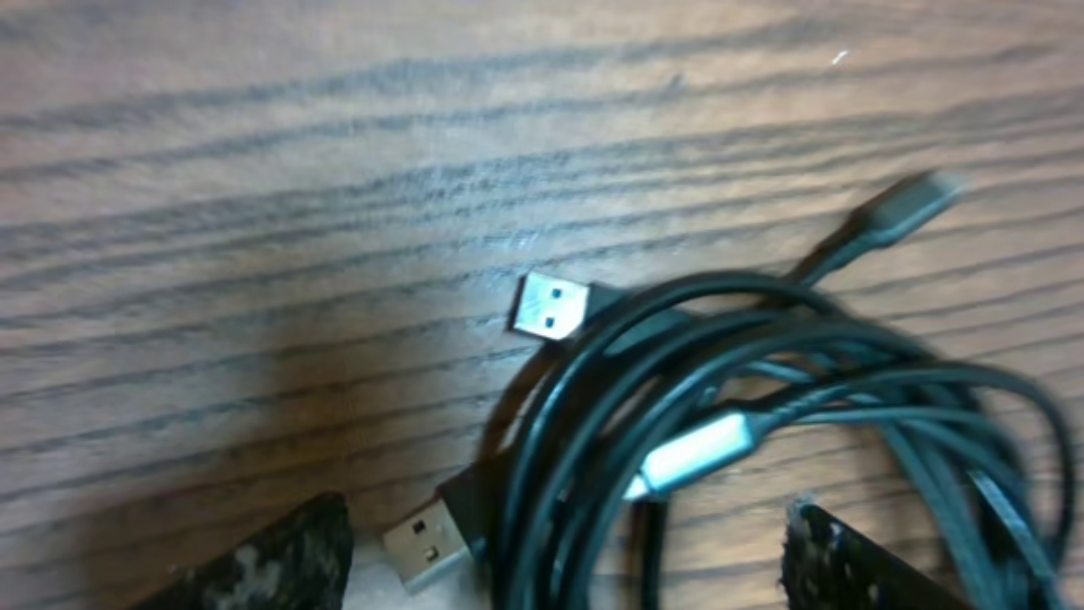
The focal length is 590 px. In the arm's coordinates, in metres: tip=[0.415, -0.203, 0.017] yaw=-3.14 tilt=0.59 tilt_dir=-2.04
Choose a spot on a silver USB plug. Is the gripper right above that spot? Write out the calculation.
Silver USB plug: pixel (551, 296)
Where the gripper would land: (561, 522)
Gap right in the image ≈ 0.002 m
Gap up in the image ≈ 0.041 m
Image right, in the arm's axes = (cos(yaw), sin(yaw)) = (cos(-3.14), sin(-3.14)) = (-1.000, -0.002)
Image up, in the arm's axes = (-sin(yaw), cos(yaw)) = (0.002, -1.000)
Move = gap right × image right + gap up × image up = 0.002 × (-1.000, -0.002) + 0.041 × (0.002, -1.000) = (-0.002, -0.041) m
New position = tip + move = (0.415, -0.203) + (-0.002, -0.041) = (0.413, -0.244) m
Length of the move = √((-0.002)² + (-0.041)²) = 0.041 m
Lined up (within 0.02 m)? 0.041 ≥ 0.02, so no
